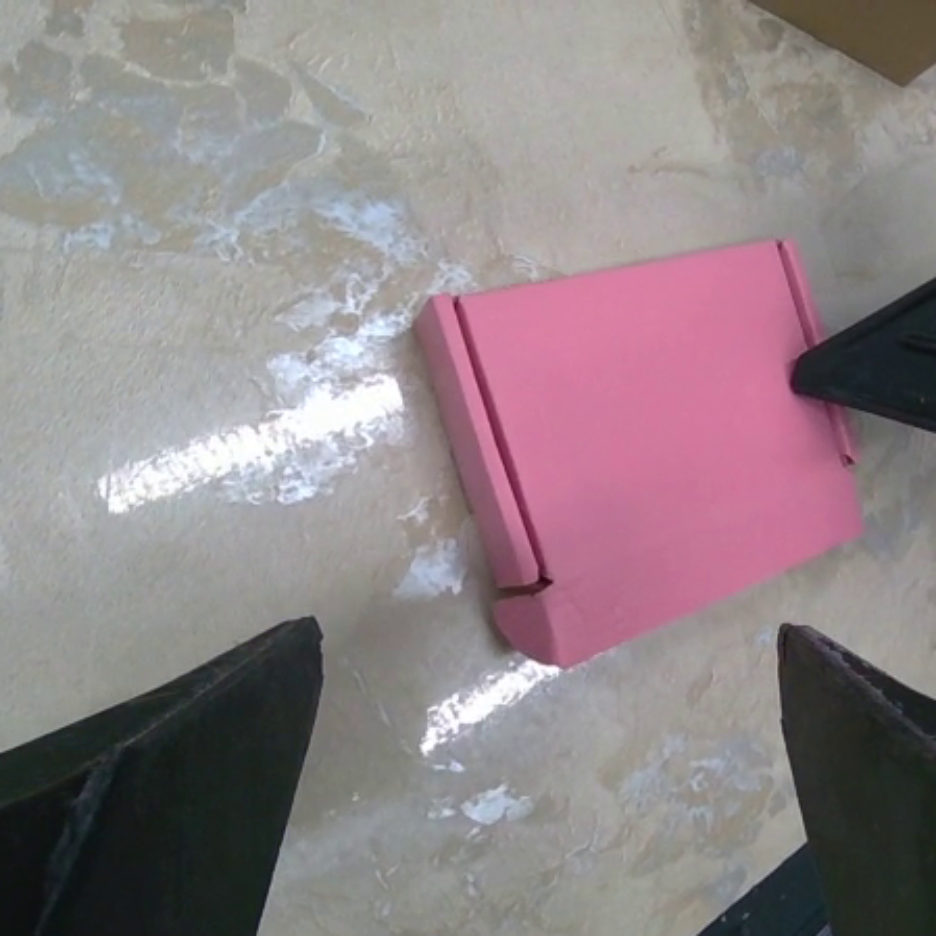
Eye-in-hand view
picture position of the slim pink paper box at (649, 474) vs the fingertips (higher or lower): higher
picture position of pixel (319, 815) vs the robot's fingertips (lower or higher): lower
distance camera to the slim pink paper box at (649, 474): 23.6cm
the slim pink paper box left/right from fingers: 2.6cm right
